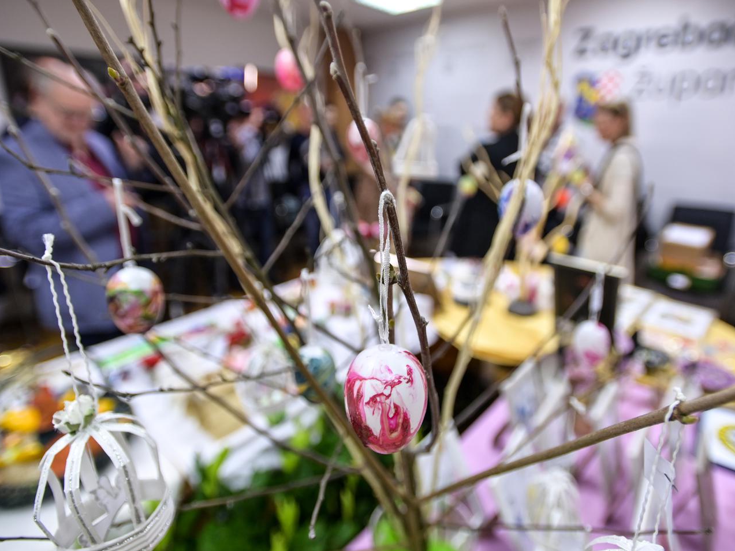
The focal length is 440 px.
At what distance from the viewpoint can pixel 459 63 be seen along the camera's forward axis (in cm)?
462

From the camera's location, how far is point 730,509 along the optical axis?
766mm

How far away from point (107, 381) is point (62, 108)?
4.62 feet

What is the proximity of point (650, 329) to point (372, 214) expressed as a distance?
1.24 meters

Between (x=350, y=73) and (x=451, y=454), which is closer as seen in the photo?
(x=451, y=454)

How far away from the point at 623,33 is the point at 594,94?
49cm

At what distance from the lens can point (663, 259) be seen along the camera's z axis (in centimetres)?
290

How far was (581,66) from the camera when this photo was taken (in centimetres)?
371

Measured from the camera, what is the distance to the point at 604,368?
39.1 inches

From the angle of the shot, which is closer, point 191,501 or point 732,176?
point 191,501

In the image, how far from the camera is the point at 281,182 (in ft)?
13.0

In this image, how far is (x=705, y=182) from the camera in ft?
10.7

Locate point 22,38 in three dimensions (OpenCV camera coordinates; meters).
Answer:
(-2.63, -1.82, 3.48)

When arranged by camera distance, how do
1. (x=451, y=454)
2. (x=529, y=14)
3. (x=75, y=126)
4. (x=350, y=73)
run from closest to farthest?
(x=451, y=454) < (x=75, y=126) < (x=529, y=14) < (x=350, y=73)

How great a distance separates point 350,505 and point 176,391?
0.73 metres

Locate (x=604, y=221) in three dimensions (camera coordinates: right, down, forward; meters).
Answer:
(1.16, -0.26, 2.07)

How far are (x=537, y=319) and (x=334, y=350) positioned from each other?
0.75m

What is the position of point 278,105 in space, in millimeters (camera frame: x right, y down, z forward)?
(-958, -1842, 4787)

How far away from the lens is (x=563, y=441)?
0.81 meters

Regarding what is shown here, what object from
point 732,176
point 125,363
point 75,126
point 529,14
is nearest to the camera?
point 125,363

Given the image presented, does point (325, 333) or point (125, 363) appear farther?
point (125, 363)

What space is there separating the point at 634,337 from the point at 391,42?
16.5 ft

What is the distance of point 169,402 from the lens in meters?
1.16
